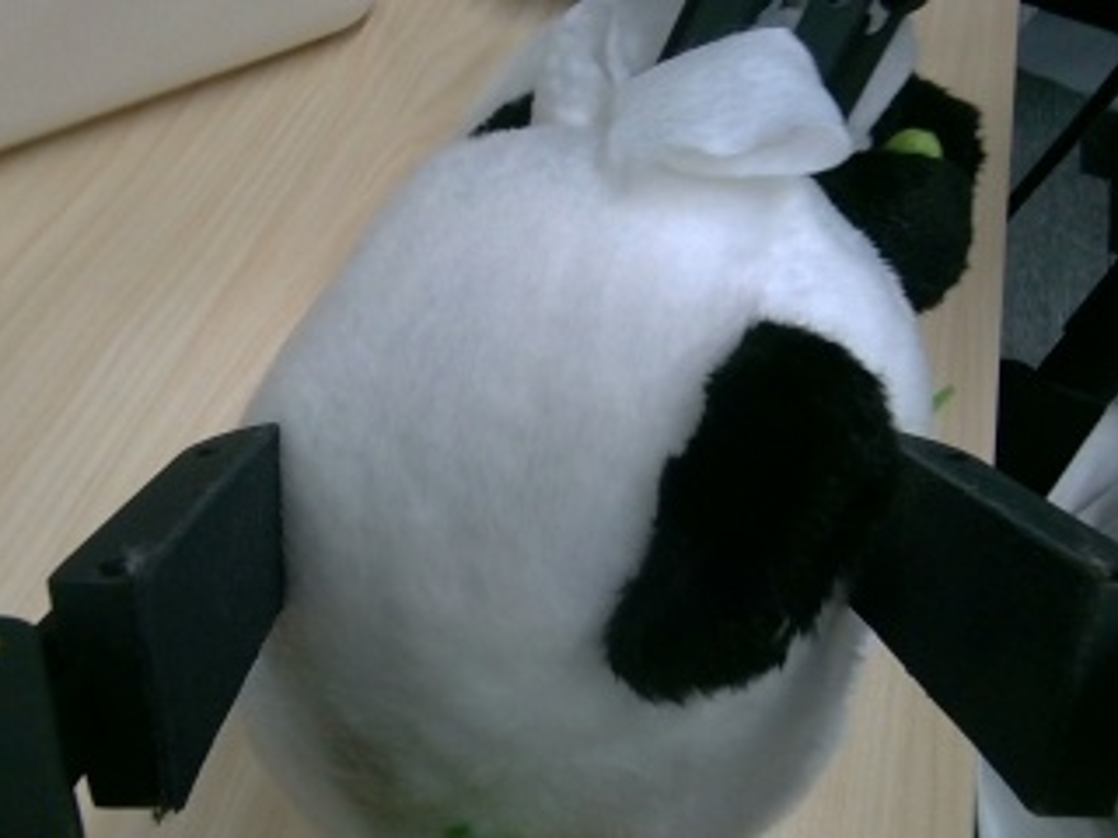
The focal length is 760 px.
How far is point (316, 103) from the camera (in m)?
0.33
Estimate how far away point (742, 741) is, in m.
0.10
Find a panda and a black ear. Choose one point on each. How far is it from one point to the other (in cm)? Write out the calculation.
Panda: pixel (595, 392), depth ≈ 9.8 cm
Black ear: pixel (780, 480), depth ≈ 9.7 cm
Difference across the image ≈ 2.6 cm
Depth difference = 9.8 - 9.7 = 0.1 cm
Total distance = √(difference across the image² + depth difference²) = √(2.6² + 0.1²) = 2.6 cm
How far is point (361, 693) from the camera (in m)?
0.10
